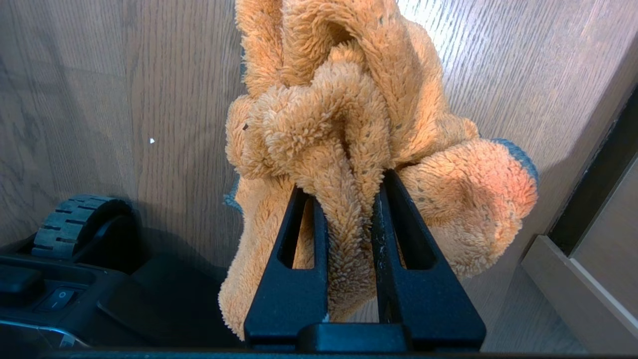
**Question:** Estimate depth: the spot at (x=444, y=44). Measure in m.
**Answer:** Approximately 0.333 m

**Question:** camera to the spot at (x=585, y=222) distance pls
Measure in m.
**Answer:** Approximately 0.359 m

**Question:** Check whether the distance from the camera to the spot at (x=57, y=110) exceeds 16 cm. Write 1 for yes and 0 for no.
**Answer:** 1

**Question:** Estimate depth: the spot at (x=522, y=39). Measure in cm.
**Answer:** Approximately 32.6 cm

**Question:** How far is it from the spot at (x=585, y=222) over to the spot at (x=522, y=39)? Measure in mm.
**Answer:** Approximately 217 mm

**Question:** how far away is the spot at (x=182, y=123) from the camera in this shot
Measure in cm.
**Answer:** Approximately 39.5 cm

